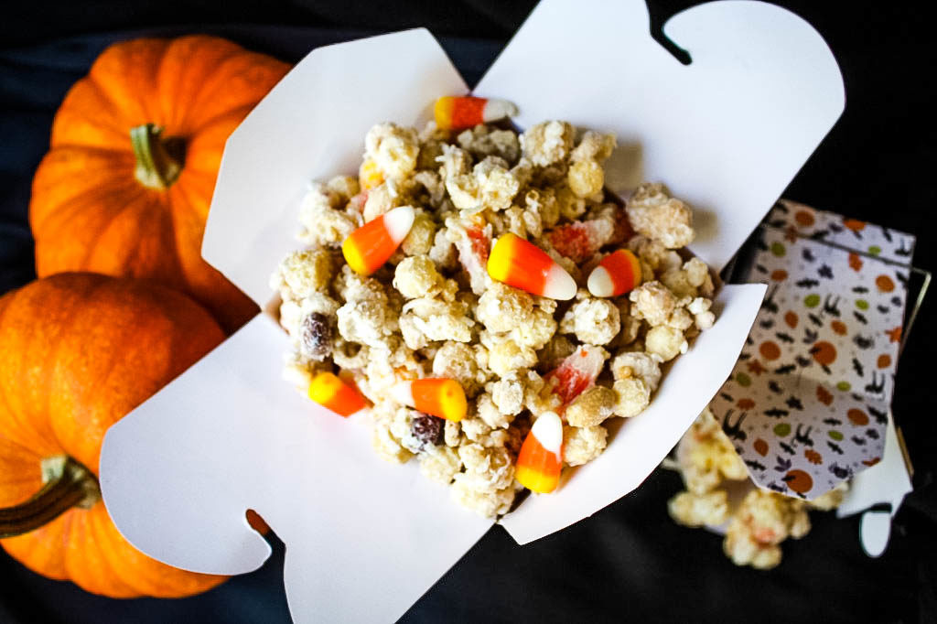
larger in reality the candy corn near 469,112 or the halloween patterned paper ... The halloween patterned paper.
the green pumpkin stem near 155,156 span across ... 16 millimetres.
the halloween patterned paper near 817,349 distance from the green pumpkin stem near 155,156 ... 212 millimetres.
